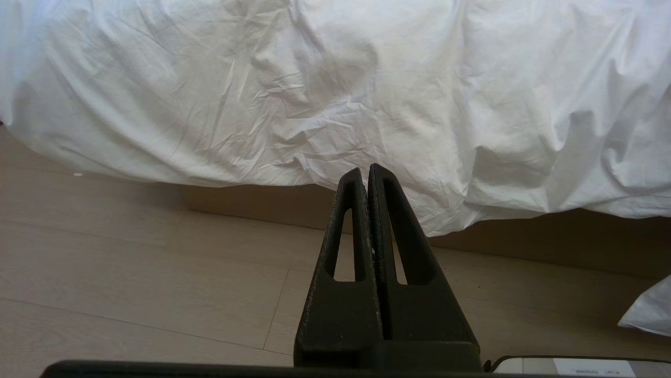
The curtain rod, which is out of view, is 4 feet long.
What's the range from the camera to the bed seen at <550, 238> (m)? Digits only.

0.783

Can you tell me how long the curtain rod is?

The curtain rod is 4 feet long.

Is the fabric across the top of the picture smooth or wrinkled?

Wrinkled

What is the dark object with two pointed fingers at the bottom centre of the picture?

It is your black gripper.

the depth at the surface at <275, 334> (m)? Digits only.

0.735

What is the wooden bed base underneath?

The white bedding

